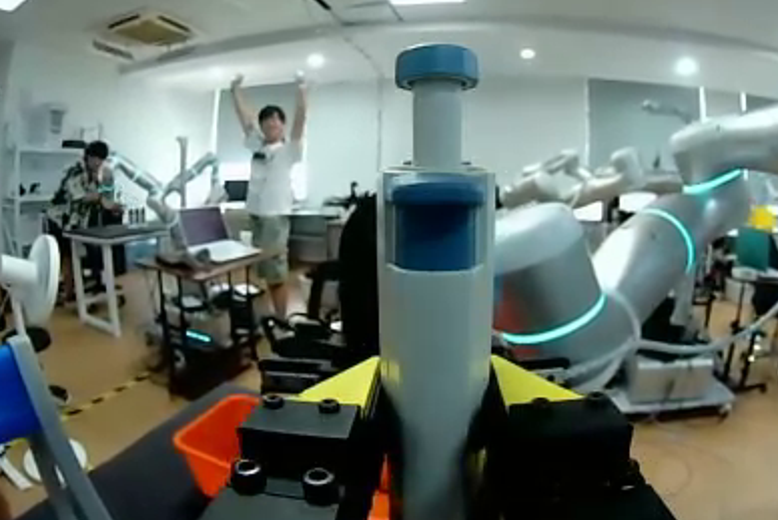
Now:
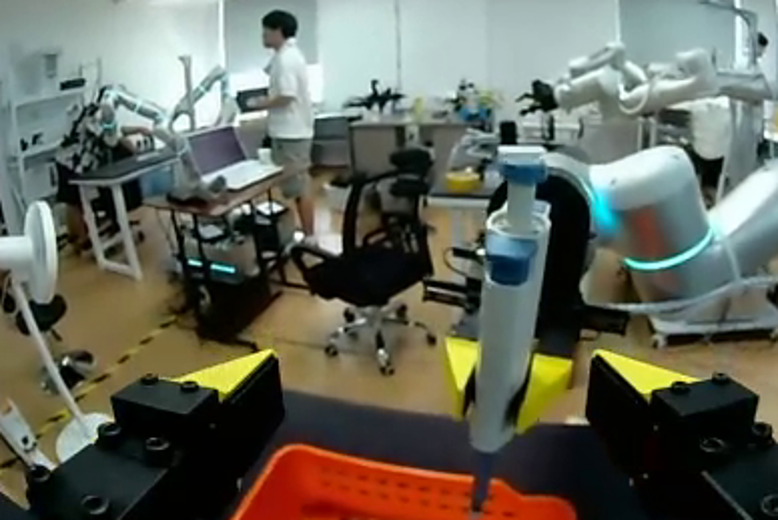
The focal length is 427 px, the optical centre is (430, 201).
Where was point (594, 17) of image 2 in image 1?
[565, 127]
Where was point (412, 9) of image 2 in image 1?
[393, 115]
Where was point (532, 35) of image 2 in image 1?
[504, 145]
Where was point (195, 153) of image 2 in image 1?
[184, 226]
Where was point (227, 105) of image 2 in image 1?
[216, 189]
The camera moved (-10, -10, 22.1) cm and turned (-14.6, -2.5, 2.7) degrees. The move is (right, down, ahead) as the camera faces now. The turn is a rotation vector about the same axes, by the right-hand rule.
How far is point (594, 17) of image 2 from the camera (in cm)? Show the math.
Match in image 1: (565, 127)
Lens distortion: too large to triangulate
Depth ≈ 429.3 cm
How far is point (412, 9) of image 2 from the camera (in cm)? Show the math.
Match in image 1: (393, 115)
Lens distortion: too large to triangulate
Depth ≈ 465.5 cm
